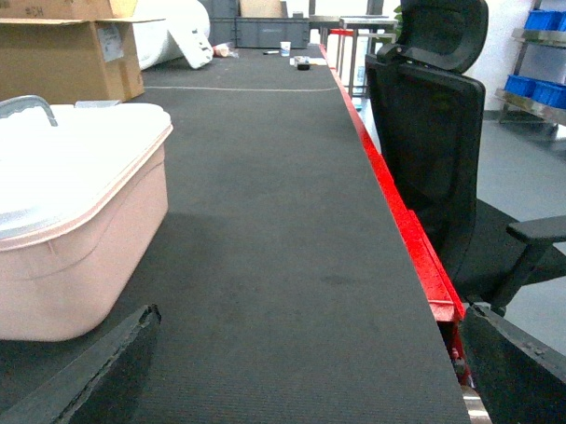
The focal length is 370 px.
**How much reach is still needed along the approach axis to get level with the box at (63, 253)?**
Something like 0.170 m.

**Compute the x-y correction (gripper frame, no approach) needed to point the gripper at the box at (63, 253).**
Move the gripper 0.179 m to the left and 0.094 m down.

